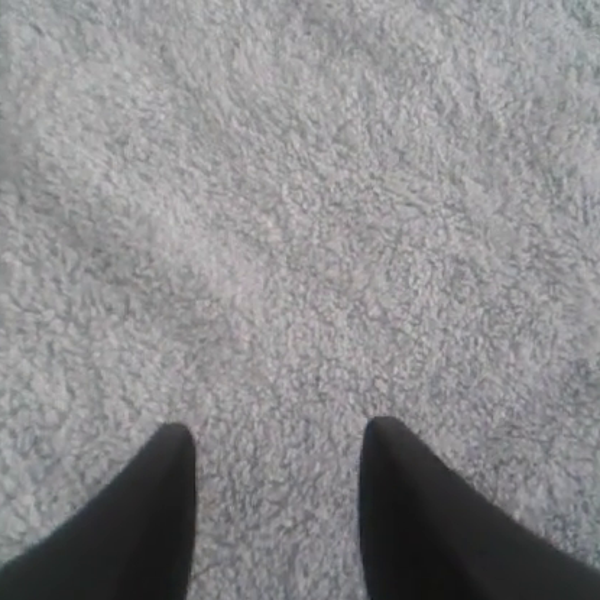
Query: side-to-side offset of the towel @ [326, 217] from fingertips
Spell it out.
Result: Right by one centimetre.
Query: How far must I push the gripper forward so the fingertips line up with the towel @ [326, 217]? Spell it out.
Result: Eight centimetres.
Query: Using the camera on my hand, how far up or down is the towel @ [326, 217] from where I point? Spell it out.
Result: Up by three centimetres.
